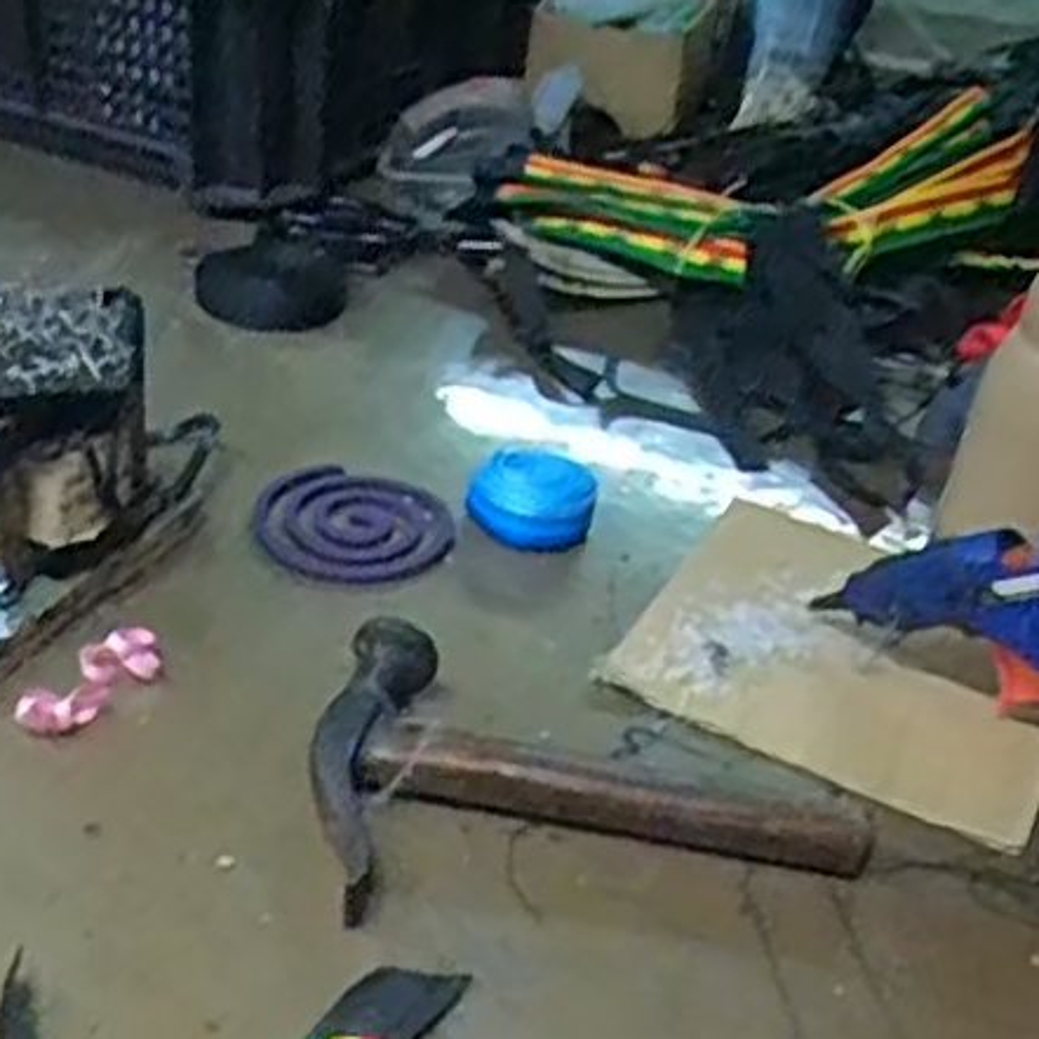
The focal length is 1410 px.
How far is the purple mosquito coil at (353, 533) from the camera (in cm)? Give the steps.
Edge pixels: (256, 499), (451, 550)
Physical size ≈ 9.1 cm
Size in the image = √((451 − 256)² + (550 − 499)²) = 202 px
Distance = focal length × physical size / size in the image = 1410 × 9.1 / 202 = 63.5 cm
